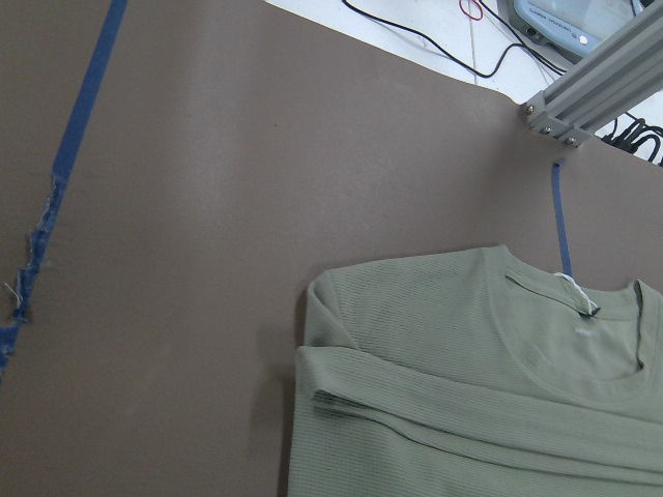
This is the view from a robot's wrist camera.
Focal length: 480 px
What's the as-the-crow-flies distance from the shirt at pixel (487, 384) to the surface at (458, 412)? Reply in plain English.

Around 3.4 centimetres, point to point.

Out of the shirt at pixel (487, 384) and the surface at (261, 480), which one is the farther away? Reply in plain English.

That would be the shirt at pixel (487, 384).

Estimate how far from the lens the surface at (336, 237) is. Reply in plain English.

The surface at (336, 237) sits about 33.9 centimetres away.

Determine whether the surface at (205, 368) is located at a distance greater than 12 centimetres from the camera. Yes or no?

Yes

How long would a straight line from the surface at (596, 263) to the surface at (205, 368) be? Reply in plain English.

Straight line: 36.6 centimetres.

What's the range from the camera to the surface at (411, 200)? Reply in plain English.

Depth: 38.1 centimetres.

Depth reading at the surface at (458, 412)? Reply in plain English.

It's 32.8 centimetres away.

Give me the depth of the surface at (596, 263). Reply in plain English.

It's about 44.7 centimetres away.

